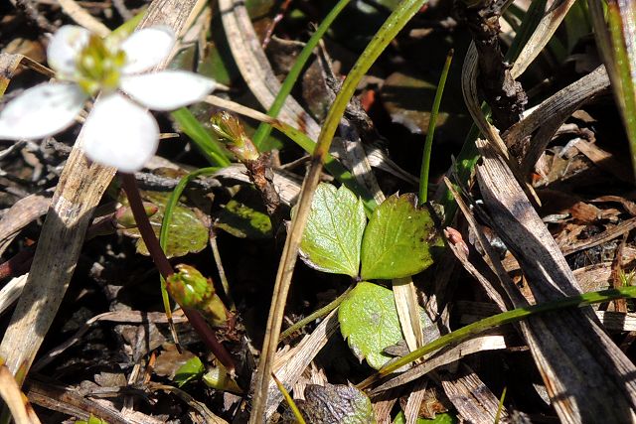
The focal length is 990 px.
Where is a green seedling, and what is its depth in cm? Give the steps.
Pixel: (368, 259)
Edge pixels: (352, 192), (380, 366)
Size in the image = sqrt((380 - 352)^2 + (366 - 192)^2) = 176 px
Physical size ≈ 1.8 cm
Depth = focal length * physical size / size in the image = 990 * 1.8 / 176 = 10.1 cm
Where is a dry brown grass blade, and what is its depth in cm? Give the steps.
Pixel: (481, 118)
Edge pixels: (469, 47), (539, 204)
Size in the image = sqrt((539 - 469)^2 + (204 - 47)^2) = 172 px
Physical size ≈ 1.7 cm
Depth = focal length * physical size / size in the image = 990 * 1.7 / 172 = 9.8 cm
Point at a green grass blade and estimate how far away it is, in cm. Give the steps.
Pixel: (167, 224)
Edge pixels: (167, 314), (193, 171)
Size in the image = sqrt((193 - 167)^2 + (314 - 171)^2) = 145 px
Physical size ≈ 1.5 cm
Depth = focal length * physical size / size in the image = 990 * 1.5 / 145 = 10.2 cm
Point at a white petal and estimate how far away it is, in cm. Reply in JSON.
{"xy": [167, 88], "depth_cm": 8.0}
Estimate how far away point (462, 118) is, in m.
0.12
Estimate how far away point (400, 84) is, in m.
0.12
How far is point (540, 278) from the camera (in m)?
0.10
